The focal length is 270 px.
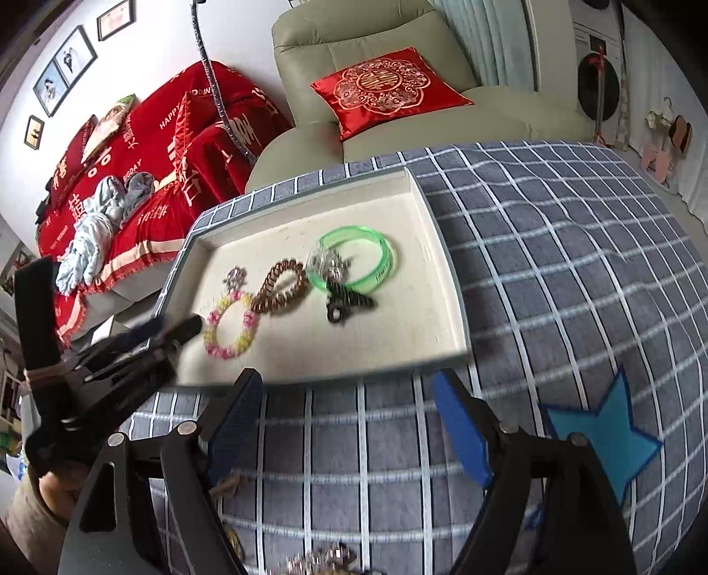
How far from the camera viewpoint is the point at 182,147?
0.752 metres

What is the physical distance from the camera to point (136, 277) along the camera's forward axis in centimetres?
98.6

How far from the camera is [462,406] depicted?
0.086 meters

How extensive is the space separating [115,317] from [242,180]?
128.9 centimetres

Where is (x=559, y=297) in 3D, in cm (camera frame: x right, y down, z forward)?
(16.8, -0.3, 16.6)

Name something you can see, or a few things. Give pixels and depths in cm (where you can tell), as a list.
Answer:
- brown coil hair tie (301, 290)
- grey checked cloth (553, 265): 18.2 cm
- cream tray (443, 336): 18.3 cm
- green bangle (385, 265)
- silver pendant (236, 277): 27.6 cm
- pink-and-yellow bead bracelet (249, 321)

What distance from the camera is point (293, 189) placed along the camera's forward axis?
0.368 meters

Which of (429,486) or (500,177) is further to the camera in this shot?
(500,177)

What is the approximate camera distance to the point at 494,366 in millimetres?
160

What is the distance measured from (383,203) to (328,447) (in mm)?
243

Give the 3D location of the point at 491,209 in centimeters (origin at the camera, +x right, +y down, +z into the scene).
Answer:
(14.6, -9.3, 23.4)

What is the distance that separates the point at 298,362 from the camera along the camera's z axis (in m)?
0.205

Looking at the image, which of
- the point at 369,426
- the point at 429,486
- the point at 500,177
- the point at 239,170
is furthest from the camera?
the point at 239,170

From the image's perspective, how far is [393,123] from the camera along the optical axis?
2.024ft

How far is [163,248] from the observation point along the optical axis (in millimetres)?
871

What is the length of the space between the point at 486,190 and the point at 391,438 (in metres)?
0.260

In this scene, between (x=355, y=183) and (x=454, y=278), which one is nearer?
(x=454, y=278)

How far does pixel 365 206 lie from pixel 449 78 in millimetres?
959
